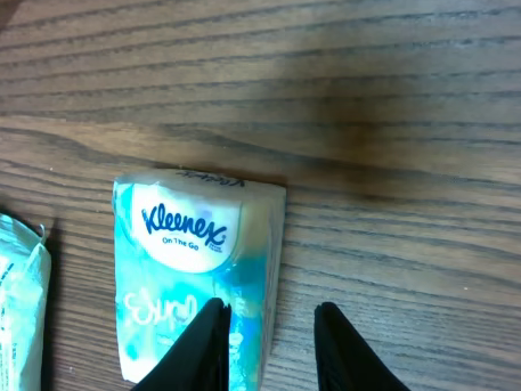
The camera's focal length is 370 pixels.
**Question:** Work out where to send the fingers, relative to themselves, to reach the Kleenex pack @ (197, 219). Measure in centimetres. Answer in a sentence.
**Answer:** Getting the fingertips onto the Kleenex pack @ (197, 219) requires moving 2.4 cm to the left, 1.7 cm up and 2.2 cm forward.

